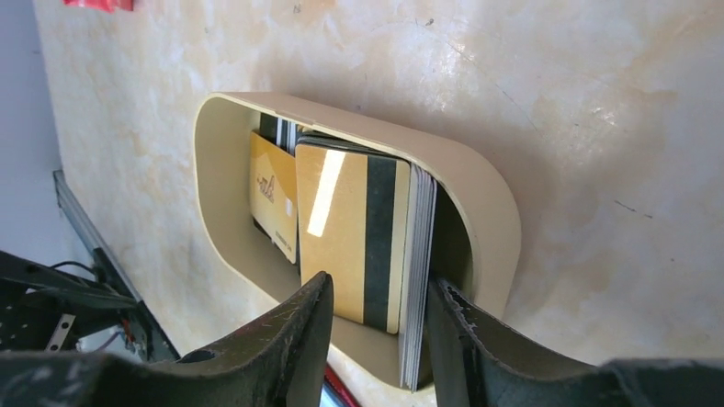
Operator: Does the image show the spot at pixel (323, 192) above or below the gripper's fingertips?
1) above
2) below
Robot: 1
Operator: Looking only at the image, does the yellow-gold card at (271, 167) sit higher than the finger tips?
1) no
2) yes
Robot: 2
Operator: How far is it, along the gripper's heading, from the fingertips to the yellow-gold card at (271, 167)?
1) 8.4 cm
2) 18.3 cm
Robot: 1
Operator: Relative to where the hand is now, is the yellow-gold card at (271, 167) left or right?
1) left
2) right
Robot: 1
